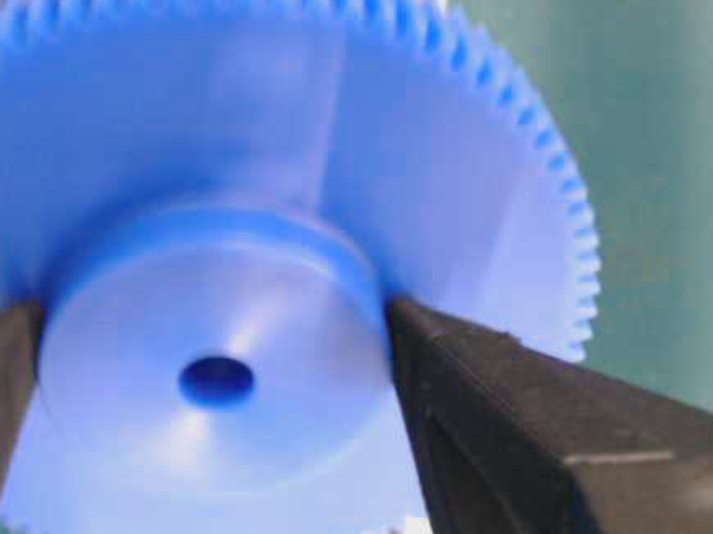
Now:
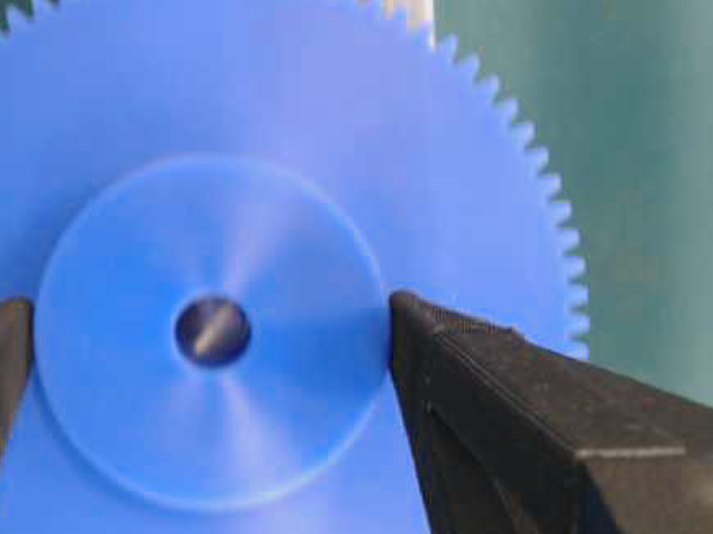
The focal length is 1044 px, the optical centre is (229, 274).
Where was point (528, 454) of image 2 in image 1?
on the gripper
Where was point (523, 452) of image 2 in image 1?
on the gripper
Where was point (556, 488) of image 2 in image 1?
on the gripper
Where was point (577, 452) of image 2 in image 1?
on the gripper
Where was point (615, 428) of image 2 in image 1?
on the gripper
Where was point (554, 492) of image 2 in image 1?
on the gripper
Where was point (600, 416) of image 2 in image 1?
on the gripper
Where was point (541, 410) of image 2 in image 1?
on the gripper
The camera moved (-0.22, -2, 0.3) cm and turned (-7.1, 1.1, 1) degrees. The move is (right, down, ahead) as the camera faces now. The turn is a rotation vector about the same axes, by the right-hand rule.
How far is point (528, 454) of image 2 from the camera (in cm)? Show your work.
Match in image 1: it moves with the camera, so can't triangulate
Depth ≈ 10.0 cm
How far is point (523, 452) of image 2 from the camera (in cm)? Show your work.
Match in image 1: it moves with the camera, so can't triangulate
Depth ≈ 10.1 cm
